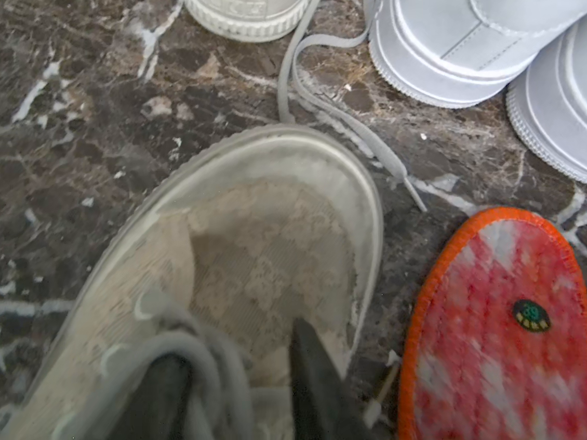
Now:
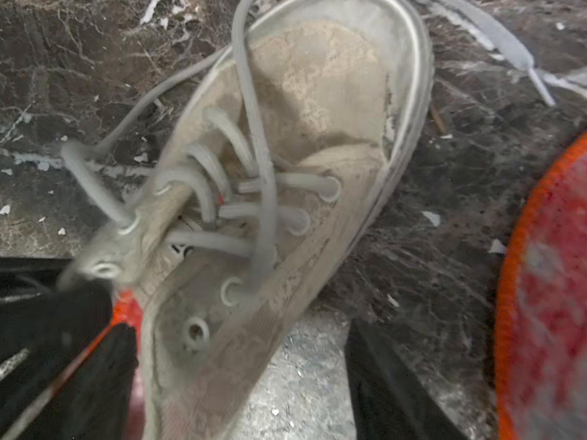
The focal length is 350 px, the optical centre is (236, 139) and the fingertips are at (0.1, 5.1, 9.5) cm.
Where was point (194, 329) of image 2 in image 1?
out of view
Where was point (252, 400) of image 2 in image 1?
out of view
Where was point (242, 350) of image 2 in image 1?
out of view
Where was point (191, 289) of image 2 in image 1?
out of view
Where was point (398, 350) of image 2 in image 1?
out of view
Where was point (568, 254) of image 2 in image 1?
[452, 366]
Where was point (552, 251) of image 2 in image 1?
[440, 364]
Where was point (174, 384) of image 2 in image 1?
out of view
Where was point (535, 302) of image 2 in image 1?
[431, 422]
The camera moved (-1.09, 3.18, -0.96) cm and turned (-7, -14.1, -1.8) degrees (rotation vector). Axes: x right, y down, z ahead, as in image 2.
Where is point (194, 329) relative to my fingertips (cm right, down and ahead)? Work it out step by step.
Same point in image 1: out of view, so can't triangulate
Depth ≈ 11.2 cm
Right of the camera ≈ -1.3 cm
Down from the camera ≈ 5.7 cm
Offset = (right, down, depth) - fingertips = (-1.3, 5.7, 11.2) - (0.1, 5.1, 9.5) = (-1.4, 0.6, 1.7) cm
Between the fingers? maybe
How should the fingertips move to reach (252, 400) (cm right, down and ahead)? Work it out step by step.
Same point in image 1: out of view, so can't triangulate
Depth ≈ 16.7 cm
Right of the camera ≈ 0.8 cm
Down from the camera ≈ 11.6 cm
Offset = (right, down, depth) - fingertips = (0.8, 11.6, 16.7) - (0.1, 5.1, 9.5) = (0.7, 6.5, 7.2) cm
Between the fingers? no
